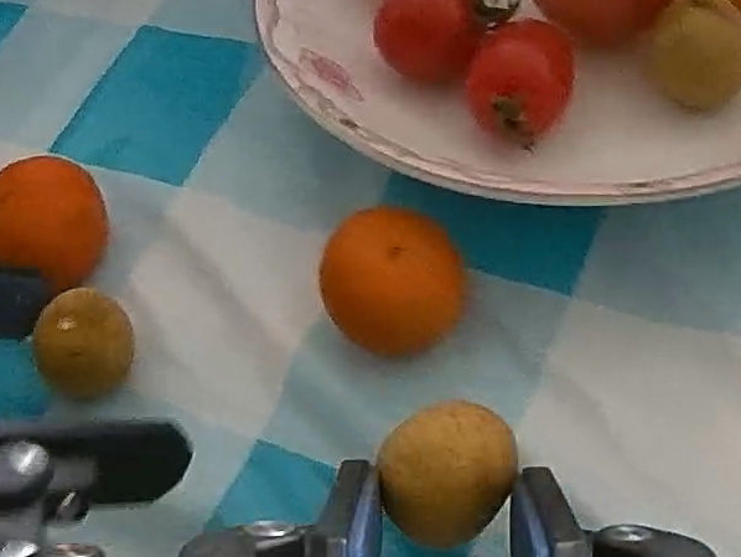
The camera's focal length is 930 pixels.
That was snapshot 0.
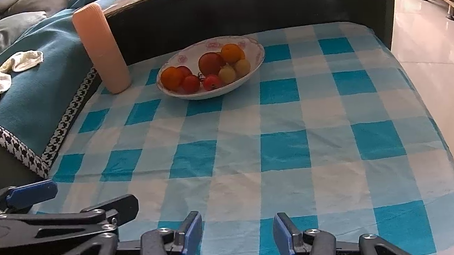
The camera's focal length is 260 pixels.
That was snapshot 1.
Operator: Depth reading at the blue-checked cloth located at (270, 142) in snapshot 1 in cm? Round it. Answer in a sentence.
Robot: The z-distance from the camera to the blue-checked cloth located at (270, 142) in snapshot 1 is 30 centimetres.
